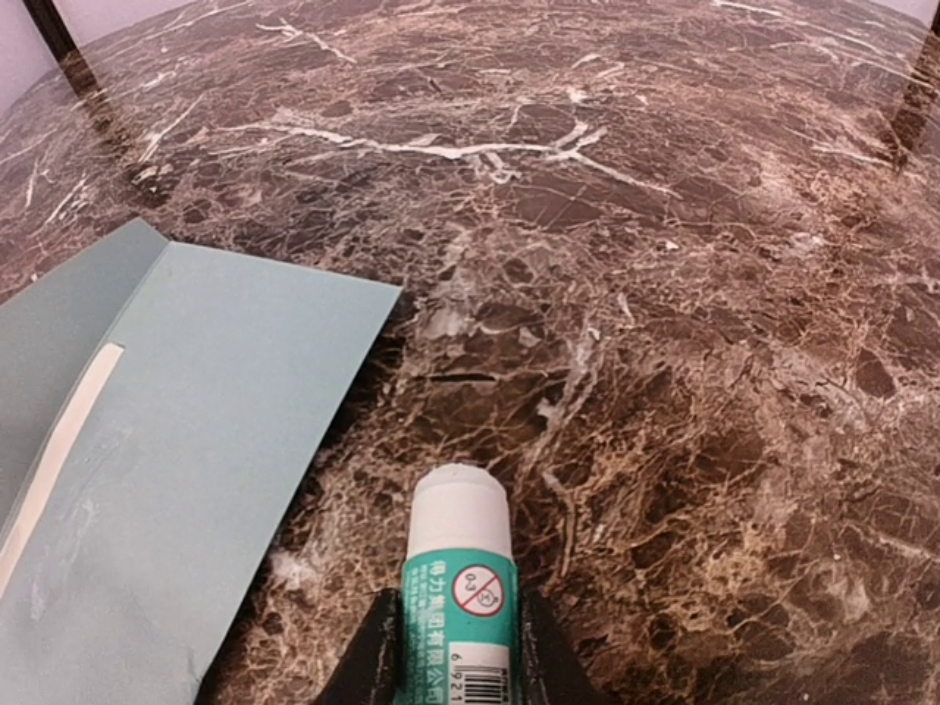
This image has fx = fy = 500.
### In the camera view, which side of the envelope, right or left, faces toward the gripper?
Right

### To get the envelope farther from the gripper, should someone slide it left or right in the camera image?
Left

